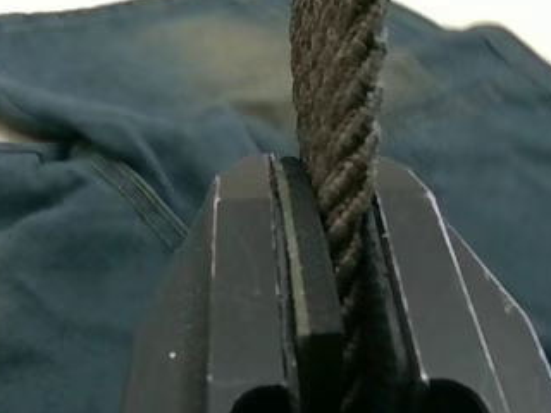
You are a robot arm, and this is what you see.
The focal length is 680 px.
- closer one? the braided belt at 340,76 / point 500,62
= braided belt at 340,76
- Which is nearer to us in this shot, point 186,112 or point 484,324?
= point 484,324
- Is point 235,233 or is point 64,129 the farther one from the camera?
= point 64,129
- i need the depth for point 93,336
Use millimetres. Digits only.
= 242
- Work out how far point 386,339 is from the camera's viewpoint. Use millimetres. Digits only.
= 63
